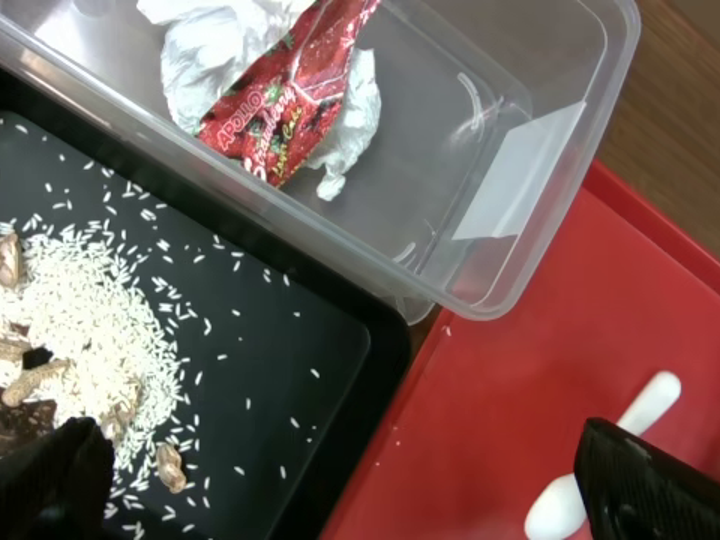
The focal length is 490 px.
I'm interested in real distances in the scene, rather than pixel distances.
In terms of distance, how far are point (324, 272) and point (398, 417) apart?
0.342 ft

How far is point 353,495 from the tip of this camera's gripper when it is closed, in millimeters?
218

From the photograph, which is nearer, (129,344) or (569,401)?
(129,344)

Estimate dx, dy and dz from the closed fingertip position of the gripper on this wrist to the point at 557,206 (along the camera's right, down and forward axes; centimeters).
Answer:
(9.4, -6.3, 13.0)

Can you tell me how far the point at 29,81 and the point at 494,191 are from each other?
0.792 ft

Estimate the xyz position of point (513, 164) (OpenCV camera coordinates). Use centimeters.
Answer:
(8.7, -6.0, 28.0)

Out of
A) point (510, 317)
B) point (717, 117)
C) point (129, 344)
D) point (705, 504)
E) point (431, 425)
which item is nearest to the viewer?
point (705, 504)

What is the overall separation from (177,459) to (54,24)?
0.811ft

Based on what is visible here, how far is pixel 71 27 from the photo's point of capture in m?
0.261

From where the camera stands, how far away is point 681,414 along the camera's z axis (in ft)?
1.206

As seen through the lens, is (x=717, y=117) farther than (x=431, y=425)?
Yes

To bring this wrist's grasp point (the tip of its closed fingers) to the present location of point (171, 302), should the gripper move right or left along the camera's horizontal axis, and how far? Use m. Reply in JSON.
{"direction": "left", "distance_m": 0.100}

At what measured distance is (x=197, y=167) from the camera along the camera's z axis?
0.230 m

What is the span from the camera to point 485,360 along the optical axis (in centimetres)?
32.2

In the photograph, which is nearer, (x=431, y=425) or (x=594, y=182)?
(x=431, y=425)

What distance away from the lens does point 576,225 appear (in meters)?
0.351

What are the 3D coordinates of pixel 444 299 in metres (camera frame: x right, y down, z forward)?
(0.036, 0.012, 0.208)

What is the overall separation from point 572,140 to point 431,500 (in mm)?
225

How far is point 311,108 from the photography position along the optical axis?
25.2 cm

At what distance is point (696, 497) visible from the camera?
0.065 metres

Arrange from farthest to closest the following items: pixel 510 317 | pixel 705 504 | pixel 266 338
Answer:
pixel 510 317
pixel 266 338
pixel 705 504

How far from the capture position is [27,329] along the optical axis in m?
0.240

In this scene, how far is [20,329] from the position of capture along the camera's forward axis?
0.240m

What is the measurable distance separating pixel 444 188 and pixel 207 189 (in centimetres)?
15.0

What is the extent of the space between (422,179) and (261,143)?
109 millimetres

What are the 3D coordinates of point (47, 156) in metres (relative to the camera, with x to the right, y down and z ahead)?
(-0.166, -0.060, 0.251)

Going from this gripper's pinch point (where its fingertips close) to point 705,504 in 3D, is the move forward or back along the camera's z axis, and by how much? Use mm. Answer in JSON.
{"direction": "back", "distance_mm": 32}
